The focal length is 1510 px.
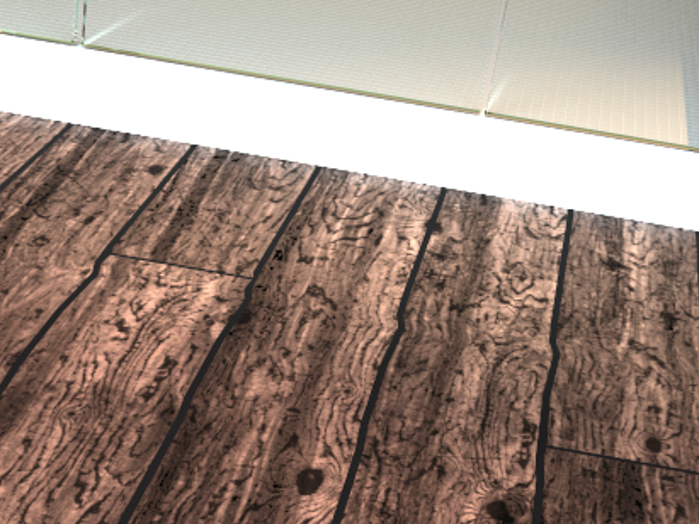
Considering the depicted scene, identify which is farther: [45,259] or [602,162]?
[602,162]

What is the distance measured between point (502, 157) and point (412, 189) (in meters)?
0.16

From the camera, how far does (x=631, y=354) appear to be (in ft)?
6.71

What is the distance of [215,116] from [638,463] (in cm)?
103

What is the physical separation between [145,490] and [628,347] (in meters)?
0.74

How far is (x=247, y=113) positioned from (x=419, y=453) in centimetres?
89

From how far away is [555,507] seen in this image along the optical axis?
1.70m

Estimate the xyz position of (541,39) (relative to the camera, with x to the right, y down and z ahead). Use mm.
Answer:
(306, -353, 2370)

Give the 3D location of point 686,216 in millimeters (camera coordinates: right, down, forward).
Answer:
(553, -74, 2445)

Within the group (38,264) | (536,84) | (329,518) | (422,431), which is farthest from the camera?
(536,84)

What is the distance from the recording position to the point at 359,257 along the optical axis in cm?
222

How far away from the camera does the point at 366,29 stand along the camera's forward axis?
95.1 inches

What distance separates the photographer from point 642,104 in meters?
2.39

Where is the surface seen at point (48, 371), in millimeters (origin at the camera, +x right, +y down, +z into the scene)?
(-360, 131, 1844)

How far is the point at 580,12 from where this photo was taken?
92.0 inches

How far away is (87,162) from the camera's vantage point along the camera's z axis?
2.42 meters

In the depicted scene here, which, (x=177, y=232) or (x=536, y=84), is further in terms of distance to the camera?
(x=536, y=84)

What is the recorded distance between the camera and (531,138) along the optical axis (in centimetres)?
242

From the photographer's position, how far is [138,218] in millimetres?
2253

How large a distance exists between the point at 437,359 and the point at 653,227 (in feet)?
2.09

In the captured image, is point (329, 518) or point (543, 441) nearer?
point (329, 518)

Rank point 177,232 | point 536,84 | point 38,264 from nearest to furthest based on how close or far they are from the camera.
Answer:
point 38,264, point 177,232, point 536,84

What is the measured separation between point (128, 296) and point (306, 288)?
0.25m
